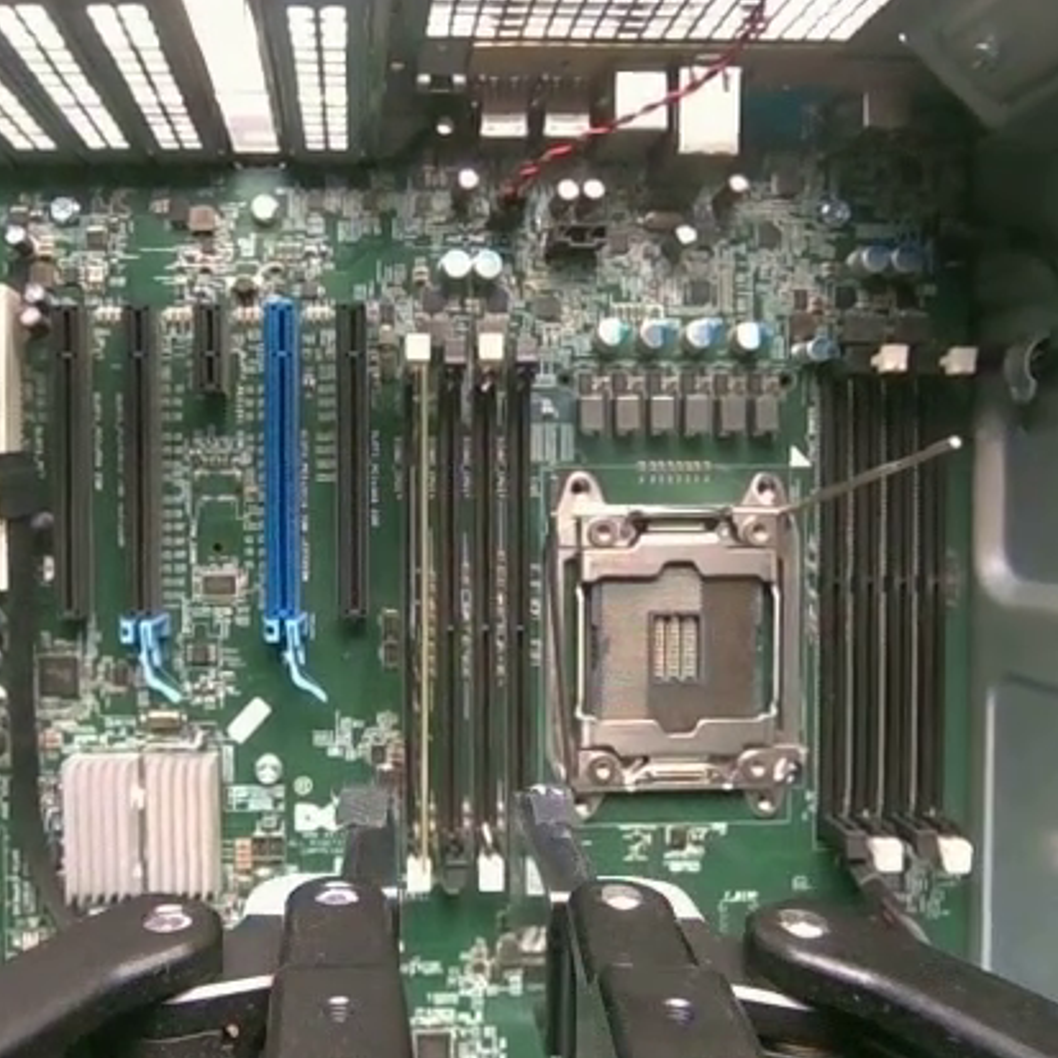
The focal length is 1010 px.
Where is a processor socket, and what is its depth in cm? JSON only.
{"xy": [675, 662], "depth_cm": 30.0}
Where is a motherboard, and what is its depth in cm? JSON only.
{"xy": [429, 462], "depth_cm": 29.6}
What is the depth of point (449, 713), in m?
0.297
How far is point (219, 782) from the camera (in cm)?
29.8
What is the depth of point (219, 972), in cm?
9.5
